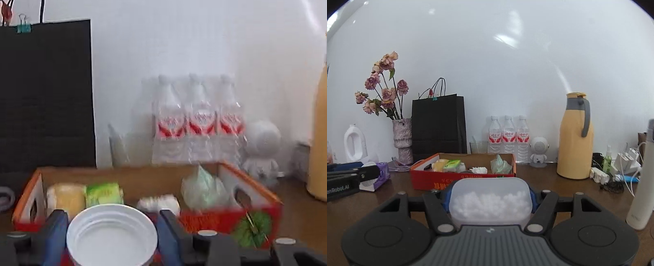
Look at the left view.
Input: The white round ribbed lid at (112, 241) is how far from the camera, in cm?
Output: 13.3 cm
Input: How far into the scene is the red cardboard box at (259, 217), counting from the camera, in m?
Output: 0.427 m
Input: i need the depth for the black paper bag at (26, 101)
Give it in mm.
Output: 576 mm
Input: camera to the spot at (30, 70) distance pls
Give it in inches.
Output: 22.5 in
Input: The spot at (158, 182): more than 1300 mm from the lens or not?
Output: nope
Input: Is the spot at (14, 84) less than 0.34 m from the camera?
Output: nope
